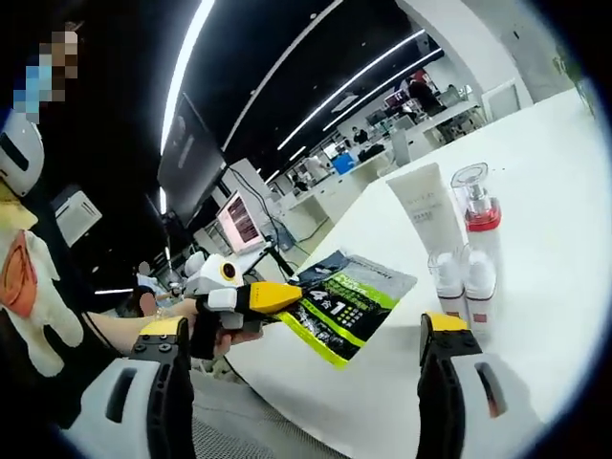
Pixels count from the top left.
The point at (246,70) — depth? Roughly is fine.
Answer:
2.07 metres
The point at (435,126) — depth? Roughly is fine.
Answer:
1.71 metres
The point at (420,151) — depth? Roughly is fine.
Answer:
1.88 metres
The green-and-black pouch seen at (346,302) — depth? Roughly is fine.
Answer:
0.16 metres
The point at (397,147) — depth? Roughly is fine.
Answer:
1.91 metres
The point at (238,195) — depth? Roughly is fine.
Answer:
0.75 metres
